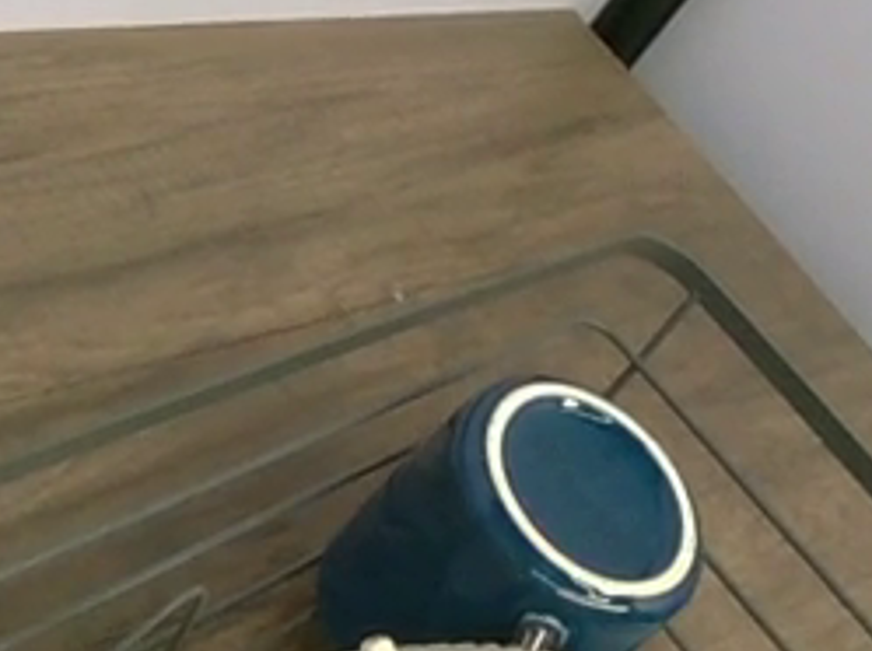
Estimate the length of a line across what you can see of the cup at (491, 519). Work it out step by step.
Actual span ≈ 9.8 cm
Endpoints: (365, 507), (699, 539)
Span in pixels = √((699 − 365)² + (539 − 507)²) = 336 px
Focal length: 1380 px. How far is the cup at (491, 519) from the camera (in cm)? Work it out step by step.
Depth = focal length × actual span ÷ span in pixels = 1380 × 9.8 ÷ 336 = 40.3 cm
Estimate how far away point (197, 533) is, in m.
0.450
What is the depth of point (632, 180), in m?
0.733
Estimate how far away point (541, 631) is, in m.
0.362
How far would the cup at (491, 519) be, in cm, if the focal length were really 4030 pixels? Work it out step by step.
Depth = focal length × actual span ÷ span in pixels = 4030 × 9.8 ÷ 336 = 117.5 cm
